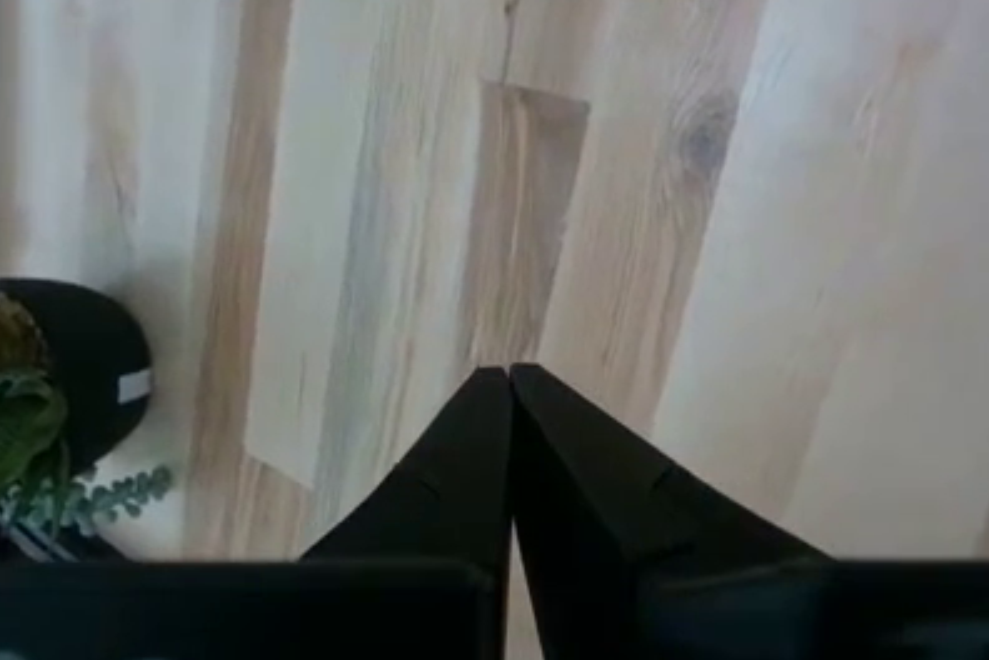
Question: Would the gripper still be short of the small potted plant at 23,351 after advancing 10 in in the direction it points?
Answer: no

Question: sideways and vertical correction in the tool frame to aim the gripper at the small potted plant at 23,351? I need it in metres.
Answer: The gripper should go 0.181 m to the left and 0.097 m down.

